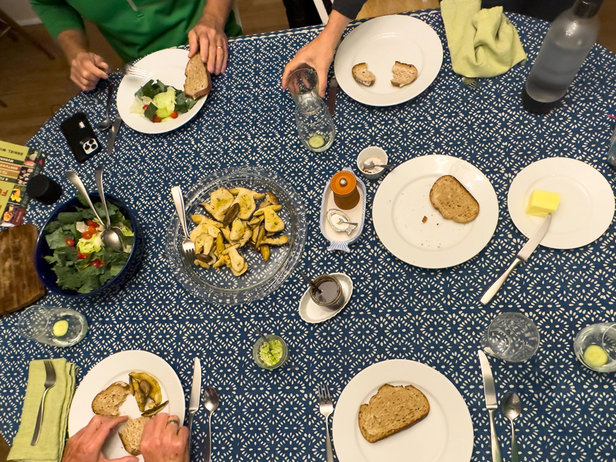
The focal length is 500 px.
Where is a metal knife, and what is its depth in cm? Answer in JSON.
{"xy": [194, 396], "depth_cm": 99.6}
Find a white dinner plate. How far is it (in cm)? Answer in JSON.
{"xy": [436, 230], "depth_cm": 102.7}
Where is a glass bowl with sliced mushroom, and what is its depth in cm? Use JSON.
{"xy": [239, 236], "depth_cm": 107.3}
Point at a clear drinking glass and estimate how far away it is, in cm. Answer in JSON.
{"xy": [311, 111], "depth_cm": 112.7}
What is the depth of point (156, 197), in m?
1.185
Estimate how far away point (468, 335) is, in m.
0.966
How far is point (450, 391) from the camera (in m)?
0.910
